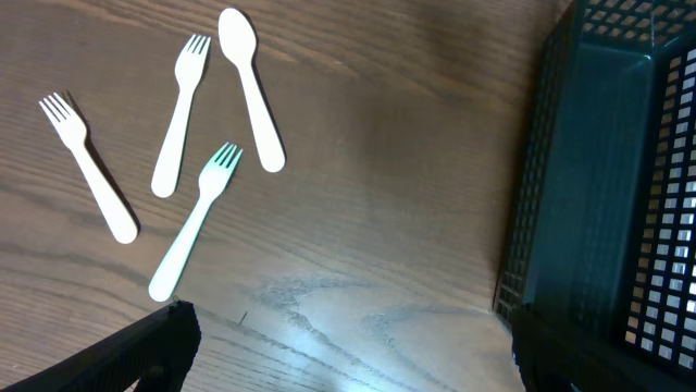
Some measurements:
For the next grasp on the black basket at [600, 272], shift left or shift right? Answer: Right.
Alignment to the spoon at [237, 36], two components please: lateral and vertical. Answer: Left 10.8 cm; up 6.2 cm.
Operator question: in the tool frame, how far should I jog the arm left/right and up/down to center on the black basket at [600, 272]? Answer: Right 21.9 cm; down 12.1 cm.
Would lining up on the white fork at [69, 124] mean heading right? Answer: No.
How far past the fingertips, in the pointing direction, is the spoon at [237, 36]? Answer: 29.8 cm.
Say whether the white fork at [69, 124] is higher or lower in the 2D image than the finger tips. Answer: Higher.
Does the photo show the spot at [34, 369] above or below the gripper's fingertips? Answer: Below.
